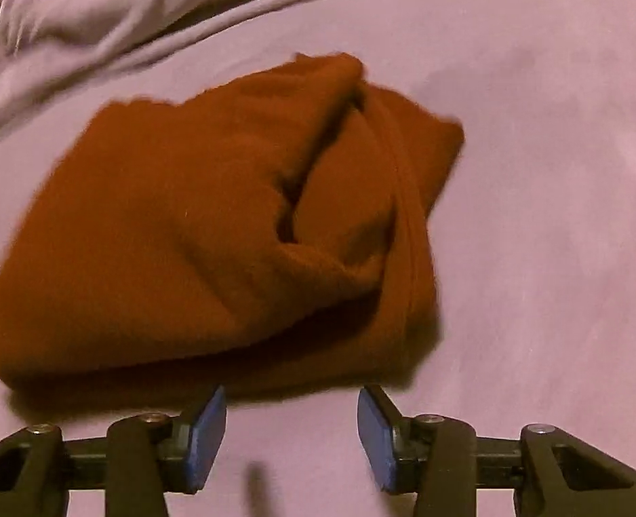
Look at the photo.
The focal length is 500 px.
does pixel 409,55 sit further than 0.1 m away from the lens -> Yes
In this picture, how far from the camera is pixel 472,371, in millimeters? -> Approx. 191 mm
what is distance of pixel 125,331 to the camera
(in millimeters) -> Approx. 206 mm
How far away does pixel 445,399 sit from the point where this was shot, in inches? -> Approx. 7.4 in
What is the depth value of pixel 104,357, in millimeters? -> Approx. 215 mm
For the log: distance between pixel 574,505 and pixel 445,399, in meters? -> Approx. 0.128 m
